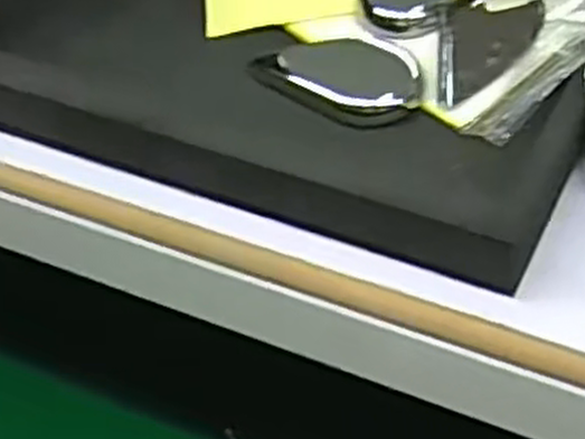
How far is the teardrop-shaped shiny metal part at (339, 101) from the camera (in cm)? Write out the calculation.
Edge pixels: (252, 62), (418, 108)
Actual span ~ 8.1 cm
Span in pixels = sqrt((418 - 252)**2 + (108 - 62)**2) = 172 px
Focal length ~ 880 px
Depth = focal length * actual span / span in pixels = 880 * 8.1 / 172 = 41.4 cm
